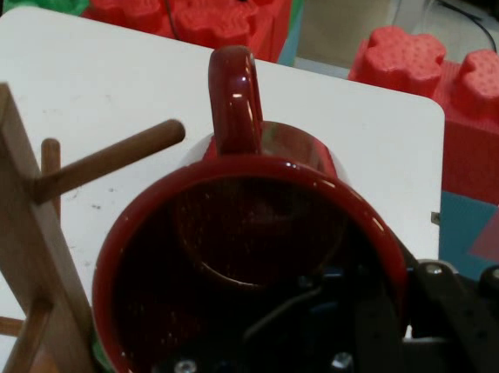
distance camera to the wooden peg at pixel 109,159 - 201 millimeters
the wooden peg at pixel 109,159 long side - 65 millimeters
